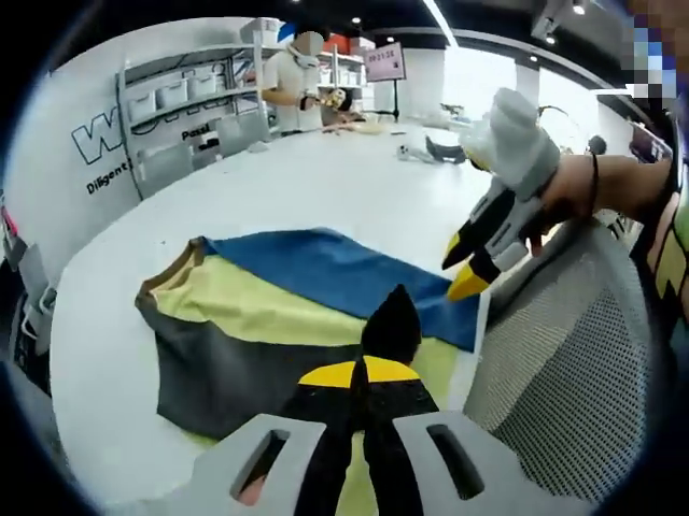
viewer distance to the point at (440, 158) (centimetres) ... 70.7
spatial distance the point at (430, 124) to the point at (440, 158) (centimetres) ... 243.9
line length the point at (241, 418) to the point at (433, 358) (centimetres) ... 18.2
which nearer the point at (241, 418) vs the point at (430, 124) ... point at (241, 418)
